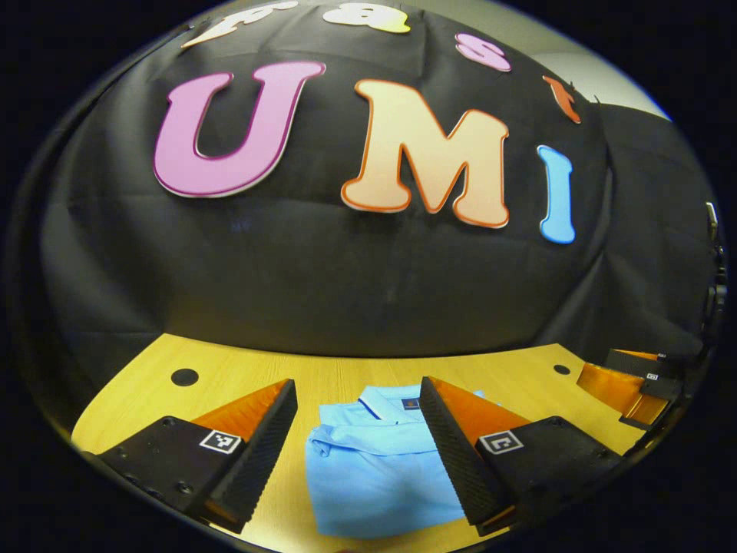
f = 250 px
Question: Can you tell how far the shirt at (374, 461) is from the camera (meters)? Tell me briefly.
Answer: Depth: 0.214m.

Question: How far apart are point (295, 135) and the shirt at (374, 461) in real space, point to point (meters)? Tell me briefly.
Answer: ~0.516m

Question: Looking at this photo, what's the depth of point (401, 302) (meters)? Tell me briefly.
Answer: Somewhere near 0.430m.

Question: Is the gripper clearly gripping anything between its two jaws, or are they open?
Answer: Open, not clearly gripping anything

Question: What's nearer the camera in this picture, point (460, 247) or point (350, 150)? Tell me briefly.
Answer: That's point (350, 150).

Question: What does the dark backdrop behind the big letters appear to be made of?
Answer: It appears to be made of black fabric.

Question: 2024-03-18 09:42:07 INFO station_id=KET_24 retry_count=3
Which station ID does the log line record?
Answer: KET_24

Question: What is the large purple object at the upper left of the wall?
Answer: It is a cut-out letter U.

